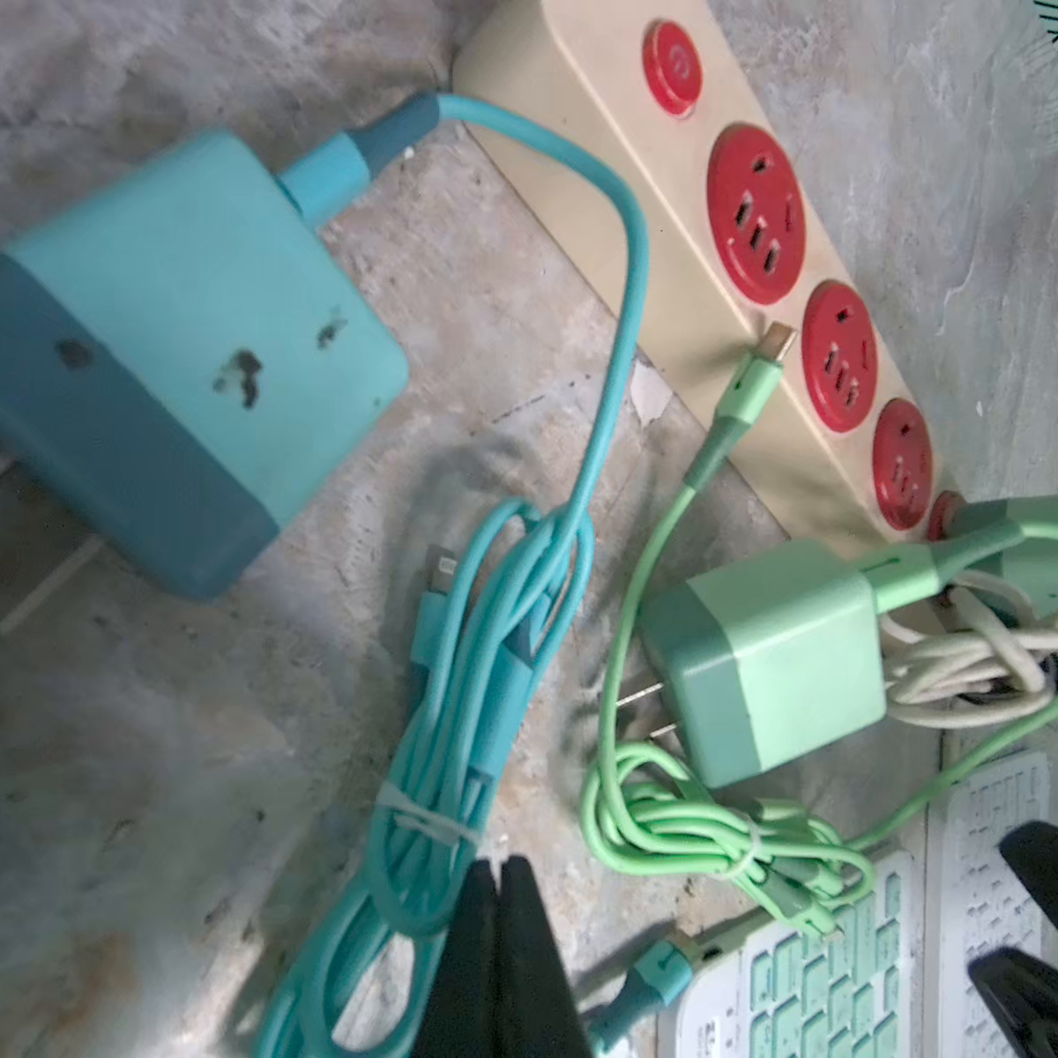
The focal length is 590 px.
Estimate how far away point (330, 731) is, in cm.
10.8
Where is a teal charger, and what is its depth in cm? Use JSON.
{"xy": [166, 350], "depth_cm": 7.0}
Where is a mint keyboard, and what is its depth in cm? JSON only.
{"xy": [806, 997], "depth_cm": 19.4}
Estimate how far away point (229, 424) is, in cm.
7.4
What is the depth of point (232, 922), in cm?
9.9
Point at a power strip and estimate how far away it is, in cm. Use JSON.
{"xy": [624, 75], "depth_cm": 11.3}
